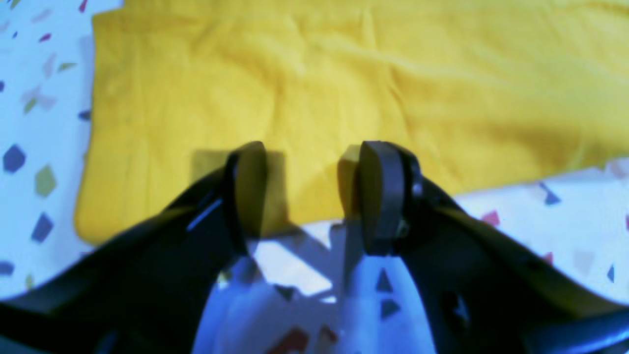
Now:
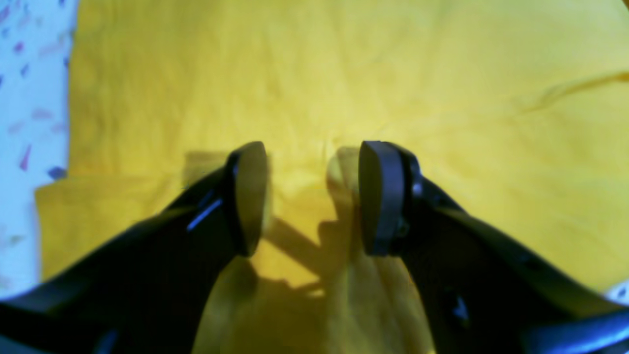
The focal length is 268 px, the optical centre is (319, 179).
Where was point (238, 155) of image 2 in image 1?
on the gripper
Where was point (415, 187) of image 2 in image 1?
on the gripper
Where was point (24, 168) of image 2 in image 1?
out of view
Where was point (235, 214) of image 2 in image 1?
on the gripper
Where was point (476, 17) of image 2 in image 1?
out of view
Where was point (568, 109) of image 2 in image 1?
out of view
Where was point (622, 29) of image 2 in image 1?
out of view
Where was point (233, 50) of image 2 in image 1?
out of view
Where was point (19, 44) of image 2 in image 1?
out of view
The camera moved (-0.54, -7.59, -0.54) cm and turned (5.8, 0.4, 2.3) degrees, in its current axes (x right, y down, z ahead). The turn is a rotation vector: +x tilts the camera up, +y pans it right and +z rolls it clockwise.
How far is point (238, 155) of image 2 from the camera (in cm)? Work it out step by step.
In image 1: it moves with the camera, so can't triangulate
Depth by eye: about 9.1 cm
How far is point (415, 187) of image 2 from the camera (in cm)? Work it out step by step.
In image 1: it moves with the camera, so can't triangulate
Depth by eye: about 8.3 cm
